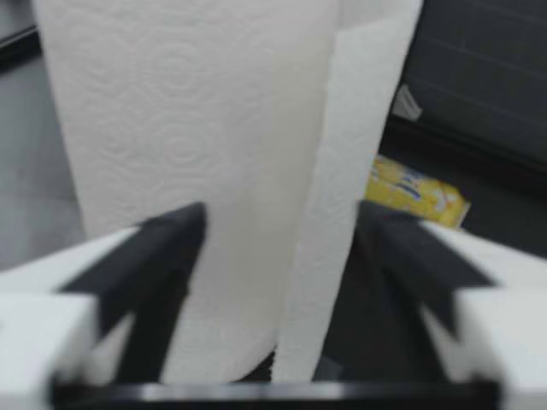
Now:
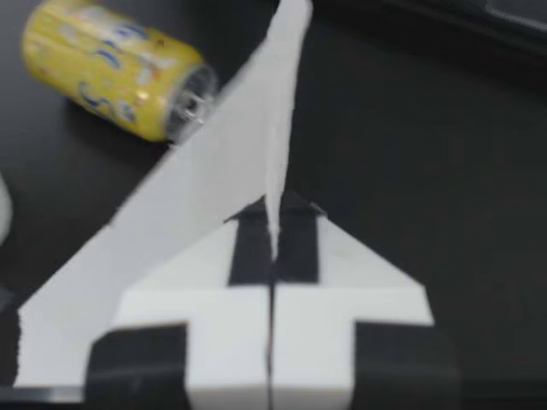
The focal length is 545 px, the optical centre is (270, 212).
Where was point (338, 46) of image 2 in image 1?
[516, 200]
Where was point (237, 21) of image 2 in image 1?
[434, 175]
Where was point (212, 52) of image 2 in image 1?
hidden
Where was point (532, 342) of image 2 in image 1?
out of view
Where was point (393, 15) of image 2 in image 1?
out of view
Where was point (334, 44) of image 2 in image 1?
[513, 199]
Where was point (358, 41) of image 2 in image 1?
[529, 198]
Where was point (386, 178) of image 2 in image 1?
out of view
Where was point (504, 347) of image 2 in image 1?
out of view
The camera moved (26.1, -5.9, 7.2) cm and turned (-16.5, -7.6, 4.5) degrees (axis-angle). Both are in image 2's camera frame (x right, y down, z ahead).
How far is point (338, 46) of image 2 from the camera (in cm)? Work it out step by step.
Match in image 1: (516, 200)
Lens distortion: small
Without the rotation = (516, 200) rotated by (16.5, 7.6, -4.5) degrees = (619, 4)
Shift in x = 619 - 338 = 281 px
Pixels from centre = 619 - 270 = 349 px
Depth = (focal length * move right - pixels from centre * move ahead) / shift = (545 * 26.1 - 349 * 7.2) / 281 = (14224.5 - 2512.8) / 281 = 11711.7 / 281 = 41.7 cm
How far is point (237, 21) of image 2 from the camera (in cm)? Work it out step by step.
Match in image 1: (434, 175)
Lens distortion: small
Without the rotation = (434, 175) rotated by (16.5, 7.6, -4.5) degrees = (521, -15)
Shift in x = 521 - 237 = 284 px
Pixels from centre = 521 - 270 = 251 px
Depth = (focal length * move right - pixels from centre * move ahead) / shift = (545 * 26.1 - 251 * 7.2) / 284 = (14224.5 - 1807.2) / 284 = 12417.3 / 284 = 43.7 cm
